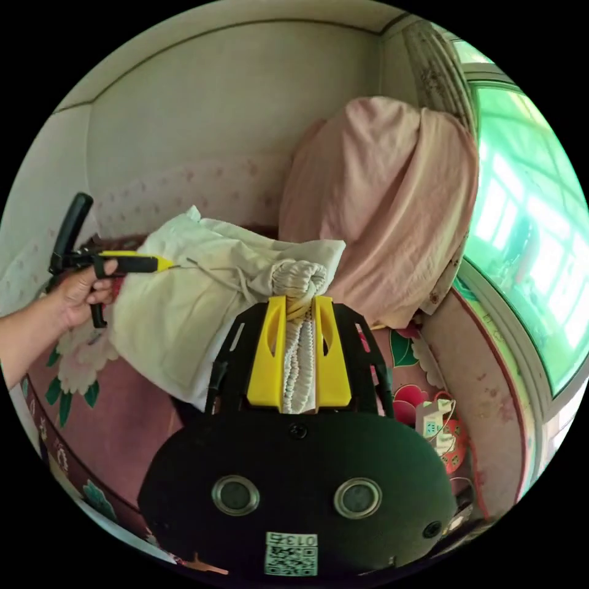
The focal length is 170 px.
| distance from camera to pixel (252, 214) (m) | 1.405 |
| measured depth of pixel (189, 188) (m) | 1.222 |
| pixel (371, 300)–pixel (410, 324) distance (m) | 0.312 |
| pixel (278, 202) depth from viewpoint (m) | 1.319 |
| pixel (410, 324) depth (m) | 0.730 |
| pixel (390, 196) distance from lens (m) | 0.459 |
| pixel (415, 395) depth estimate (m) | 0.476 |
